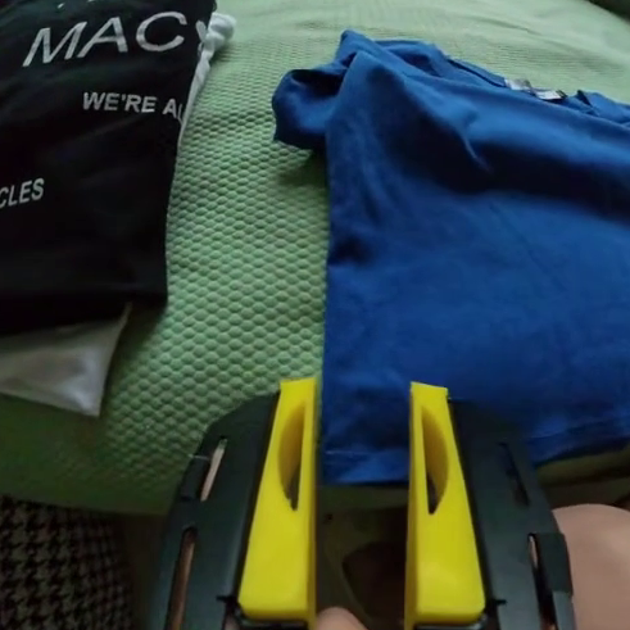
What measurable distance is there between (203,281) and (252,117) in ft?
0.485

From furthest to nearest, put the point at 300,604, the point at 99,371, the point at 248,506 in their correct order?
the point at 99,371
the point at 248,506
the point at 300,604

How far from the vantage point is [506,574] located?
0.171ft

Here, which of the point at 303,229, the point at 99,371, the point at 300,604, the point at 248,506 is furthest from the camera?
the point at 303,229

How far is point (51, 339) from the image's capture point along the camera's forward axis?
18.1cm

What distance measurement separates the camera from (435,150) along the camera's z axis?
239 mm

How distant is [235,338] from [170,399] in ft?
0.171

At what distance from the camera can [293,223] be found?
0.236m

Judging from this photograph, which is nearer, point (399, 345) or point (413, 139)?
point (399, 345)

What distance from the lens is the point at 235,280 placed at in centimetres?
22.0

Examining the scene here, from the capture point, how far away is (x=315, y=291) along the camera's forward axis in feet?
0.716

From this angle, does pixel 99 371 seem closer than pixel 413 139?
Yes

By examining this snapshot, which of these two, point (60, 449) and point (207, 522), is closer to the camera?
point (207, 522)

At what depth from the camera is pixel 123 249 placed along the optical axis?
19.1 cm

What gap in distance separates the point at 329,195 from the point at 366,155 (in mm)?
37

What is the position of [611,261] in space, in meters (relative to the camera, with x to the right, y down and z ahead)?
(0.216, -0.054, 0.214)

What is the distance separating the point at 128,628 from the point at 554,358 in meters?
0.792

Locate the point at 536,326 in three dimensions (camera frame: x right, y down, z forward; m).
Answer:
(0.137, 0.001, 0.197)

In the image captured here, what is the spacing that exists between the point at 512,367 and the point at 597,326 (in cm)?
7.5

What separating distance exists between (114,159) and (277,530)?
218mm

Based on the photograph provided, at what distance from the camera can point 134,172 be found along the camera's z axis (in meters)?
0.199

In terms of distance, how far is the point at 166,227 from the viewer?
0.240m

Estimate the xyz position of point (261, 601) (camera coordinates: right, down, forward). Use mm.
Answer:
(-12, 53, 54)
